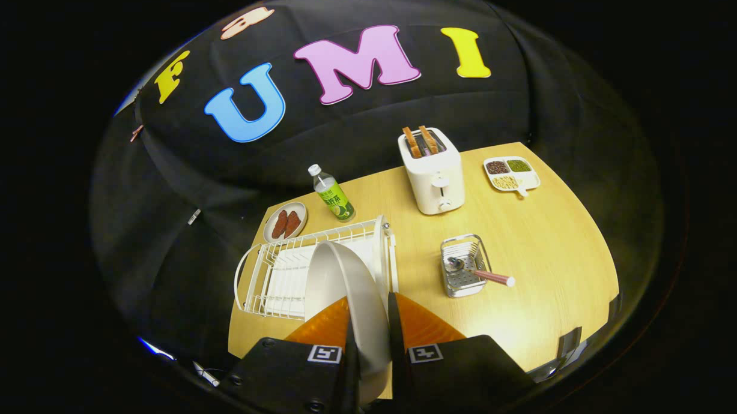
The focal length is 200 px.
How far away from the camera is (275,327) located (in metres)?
0.392

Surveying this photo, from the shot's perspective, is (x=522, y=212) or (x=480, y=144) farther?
(x=480, y=144)

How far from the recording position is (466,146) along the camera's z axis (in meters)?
0.707

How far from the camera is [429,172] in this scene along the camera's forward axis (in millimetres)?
379

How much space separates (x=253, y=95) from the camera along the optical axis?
49.2 centimetres

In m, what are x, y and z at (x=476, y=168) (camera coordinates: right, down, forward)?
(0.334, -0.141, 0.538)

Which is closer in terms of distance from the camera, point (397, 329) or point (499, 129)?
point (397, 329)

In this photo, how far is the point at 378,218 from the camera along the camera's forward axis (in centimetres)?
39.3

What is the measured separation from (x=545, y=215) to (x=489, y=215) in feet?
0.513

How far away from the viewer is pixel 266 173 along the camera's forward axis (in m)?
0.759

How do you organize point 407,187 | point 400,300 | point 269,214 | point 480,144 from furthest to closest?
point 269,214
point 480,144
point 407,187
point 400,300

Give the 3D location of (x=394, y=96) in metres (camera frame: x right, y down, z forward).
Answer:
(0.083, -0.428, 0.558)

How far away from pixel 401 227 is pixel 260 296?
0.484m

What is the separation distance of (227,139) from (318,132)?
1.300ft

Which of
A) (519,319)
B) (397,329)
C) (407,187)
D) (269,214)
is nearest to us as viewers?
(397,329)

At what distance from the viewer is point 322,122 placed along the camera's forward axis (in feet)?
2.015

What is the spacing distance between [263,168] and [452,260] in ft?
2.570

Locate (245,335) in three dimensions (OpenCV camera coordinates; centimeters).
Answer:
(-40.0, 45.3, 39.2)

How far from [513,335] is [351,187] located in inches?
27.17

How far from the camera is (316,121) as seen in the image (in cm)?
61.1

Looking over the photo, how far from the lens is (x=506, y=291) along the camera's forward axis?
26.6cm

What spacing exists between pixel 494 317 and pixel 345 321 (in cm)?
31.8
